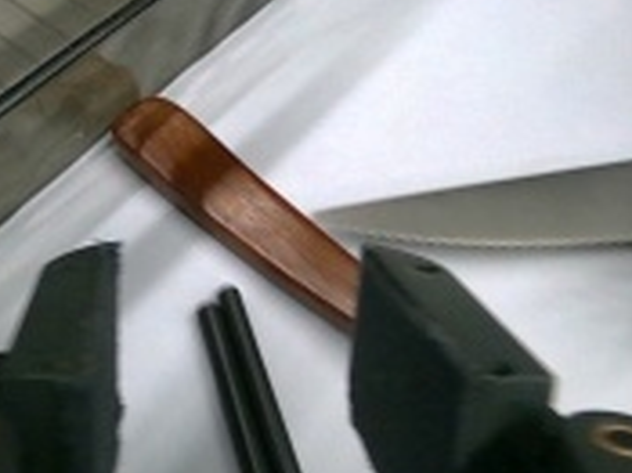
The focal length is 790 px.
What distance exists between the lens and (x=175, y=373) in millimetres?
140

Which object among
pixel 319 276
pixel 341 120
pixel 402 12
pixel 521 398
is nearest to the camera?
pixel 521 398

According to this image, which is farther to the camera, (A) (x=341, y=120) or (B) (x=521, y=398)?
(A) (x=341, y=120)

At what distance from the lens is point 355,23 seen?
0.201 metres

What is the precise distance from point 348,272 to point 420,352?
0.067 meters

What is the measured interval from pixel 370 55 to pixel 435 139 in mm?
27

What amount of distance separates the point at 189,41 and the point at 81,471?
0.393 feet

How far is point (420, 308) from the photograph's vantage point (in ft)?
0.287

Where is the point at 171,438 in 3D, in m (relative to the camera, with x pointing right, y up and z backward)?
(-0.025, -0.035, -0.133)

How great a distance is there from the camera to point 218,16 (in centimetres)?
17.6

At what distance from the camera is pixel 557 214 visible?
0.574ft

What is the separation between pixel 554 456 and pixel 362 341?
0.031 m

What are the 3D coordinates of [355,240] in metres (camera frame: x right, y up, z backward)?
(0.007, -0.001, -0.162)

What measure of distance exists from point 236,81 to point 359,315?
95 millimetres

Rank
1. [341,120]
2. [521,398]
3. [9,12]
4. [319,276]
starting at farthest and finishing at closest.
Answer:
[341,120] > [319,276] > [9,12] > [521,398]

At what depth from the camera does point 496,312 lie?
163 mm

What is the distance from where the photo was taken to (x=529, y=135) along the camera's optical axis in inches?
7.56

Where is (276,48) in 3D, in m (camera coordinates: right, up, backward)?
(-0.010, 0.045, -0.190)

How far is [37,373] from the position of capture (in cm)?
6.9

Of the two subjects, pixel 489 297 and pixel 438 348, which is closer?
pixel 438 348

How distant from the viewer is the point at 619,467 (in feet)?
0.229

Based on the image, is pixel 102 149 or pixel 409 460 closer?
pixel 409 460
